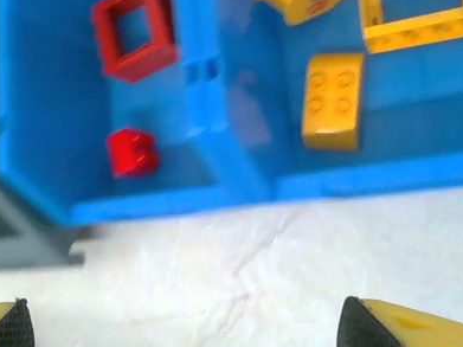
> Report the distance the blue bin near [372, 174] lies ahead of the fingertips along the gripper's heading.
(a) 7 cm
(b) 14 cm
(b)
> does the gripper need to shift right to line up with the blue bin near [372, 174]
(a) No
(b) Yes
(b)
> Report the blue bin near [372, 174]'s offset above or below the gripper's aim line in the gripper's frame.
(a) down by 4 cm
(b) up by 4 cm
(a)
